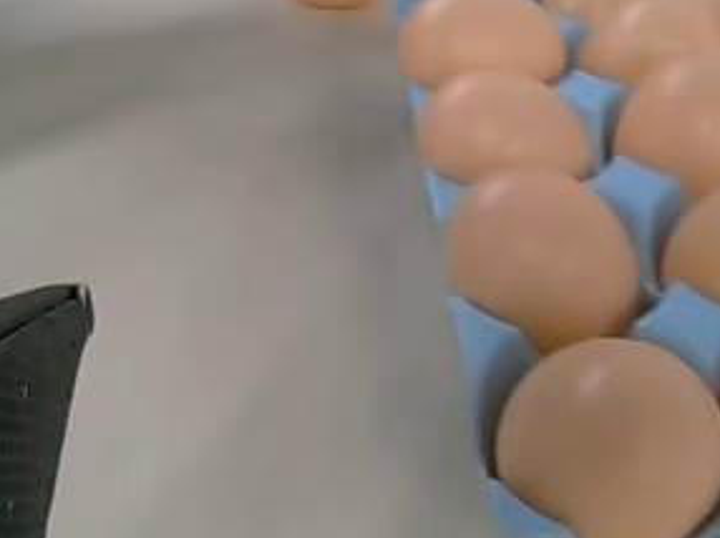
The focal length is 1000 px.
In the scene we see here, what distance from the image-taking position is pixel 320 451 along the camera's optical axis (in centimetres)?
22.2

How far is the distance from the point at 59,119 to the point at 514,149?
0.164 meters

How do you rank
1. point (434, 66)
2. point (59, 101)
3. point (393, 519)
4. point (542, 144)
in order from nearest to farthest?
1. point (393, 519)
2. point (542, 144)
3. point (434, 66)
4. point (59, 101)

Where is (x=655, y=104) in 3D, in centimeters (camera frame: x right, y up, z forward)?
(7.9, 4.4, 26.2)

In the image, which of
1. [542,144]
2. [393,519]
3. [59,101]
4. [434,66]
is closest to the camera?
[393,519]

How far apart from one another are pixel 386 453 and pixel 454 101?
91mm

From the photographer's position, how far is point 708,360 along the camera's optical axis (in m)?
0.201

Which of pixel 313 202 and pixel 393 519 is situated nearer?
pixel 393 519

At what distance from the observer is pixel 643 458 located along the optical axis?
17.4 centimetres

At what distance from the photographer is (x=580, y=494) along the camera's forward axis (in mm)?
176

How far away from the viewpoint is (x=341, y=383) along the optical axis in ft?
0.782

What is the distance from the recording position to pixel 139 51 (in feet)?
1.218

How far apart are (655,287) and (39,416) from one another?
0.560 ft

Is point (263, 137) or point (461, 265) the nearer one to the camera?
point (461, 265)

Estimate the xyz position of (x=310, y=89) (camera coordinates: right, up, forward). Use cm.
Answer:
(-1.7, 6.4, 35.1)

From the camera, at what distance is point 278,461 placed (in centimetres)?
21.9

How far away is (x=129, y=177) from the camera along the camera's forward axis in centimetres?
30.6

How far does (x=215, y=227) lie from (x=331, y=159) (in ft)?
0.160

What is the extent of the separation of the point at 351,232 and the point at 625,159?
81 millimetres

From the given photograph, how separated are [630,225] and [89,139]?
17.7 centimetres

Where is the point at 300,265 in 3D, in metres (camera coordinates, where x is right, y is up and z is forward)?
(-0.016, 0.001, 0.274)

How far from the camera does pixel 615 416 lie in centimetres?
17.6

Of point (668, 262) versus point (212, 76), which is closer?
point (668, 262)
